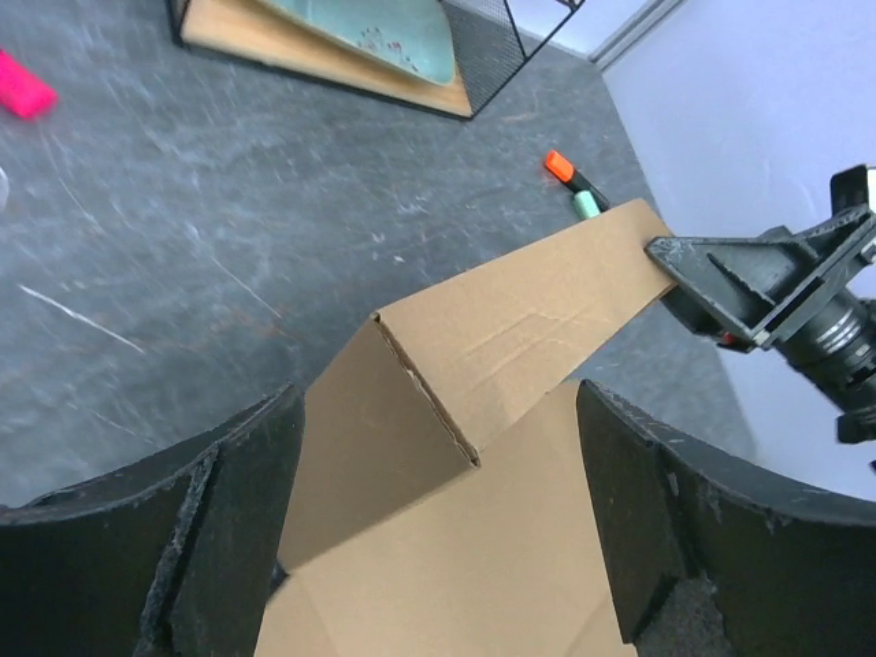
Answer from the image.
Quick one: depth of the box near column 440, row 533? Answer: about 38.0 cm
Do I correct left or right to get aligned with the pink-capped marker? Answer: left
How much farther forward along the gripper's axis is the pink-capped marker than the fingertips? Answer: about 21.7 cm
